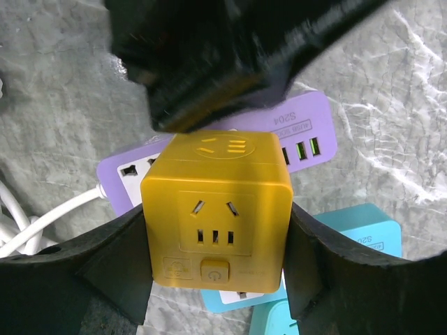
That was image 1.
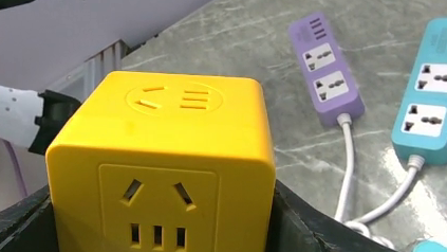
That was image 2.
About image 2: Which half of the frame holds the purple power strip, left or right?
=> right
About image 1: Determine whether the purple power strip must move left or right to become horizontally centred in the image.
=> left
